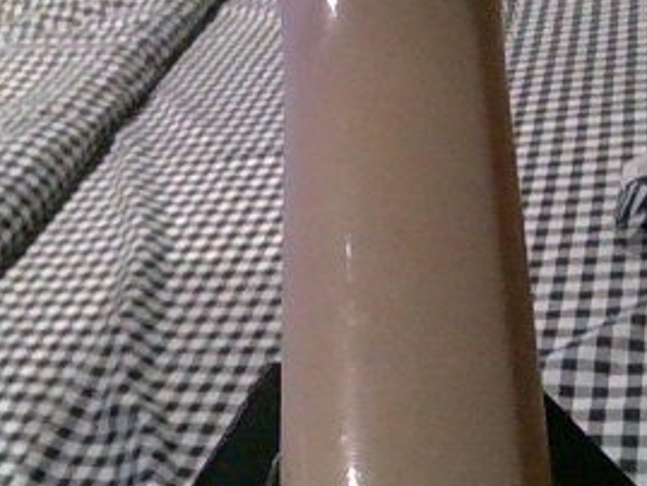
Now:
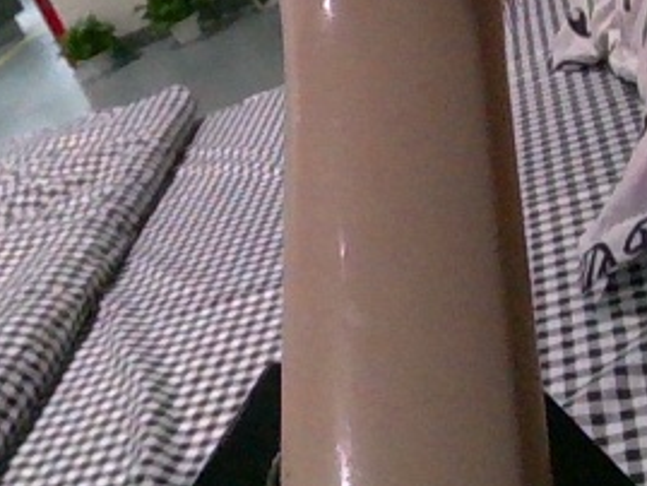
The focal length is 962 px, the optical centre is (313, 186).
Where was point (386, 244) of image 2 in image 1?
moved
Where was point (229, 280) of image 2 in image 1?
[249, 136]
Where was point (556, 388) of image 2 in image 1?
[565, 326]
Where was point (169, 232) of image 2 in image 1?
[199, 72]
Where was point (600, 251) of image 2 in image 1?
[644, 184]
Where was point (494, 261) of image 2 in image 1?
on the gripper
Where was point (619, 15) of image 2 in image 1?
out of view
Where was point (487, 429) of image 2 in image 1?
on the gripper
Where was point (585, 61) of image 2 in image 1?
out of view
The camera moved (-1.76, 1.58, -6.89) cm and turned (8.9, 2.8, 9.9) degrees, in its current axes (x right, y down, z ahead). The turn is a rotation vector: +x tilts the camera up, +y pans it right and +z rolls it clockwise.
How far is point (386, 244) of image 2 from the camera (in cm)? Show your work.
Same point in image 1: it moved, so can't triangulate
Depth ≈ 8.6 cm
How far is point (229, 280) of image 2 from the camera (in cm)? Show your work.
Same point in image 1: (249, 136)
Lens distortion: small
With the camera's turn undone = (249, 136) rotated by (-8.9, -2.8, -9.9) degrees = (207, 301)
Shift in x = 207 - 229 = -22 px
Pixels from centre = 207 - 313 = -106 px
Depth = (focal length * move right - pixels from centre * move ahead) / shift = (962 * (-1.76) - (-106) * (-6.89)) / (-22) = (-1693.12 - 730.34) / (-22) = -2423.46 / (-22) = 110.2 cm
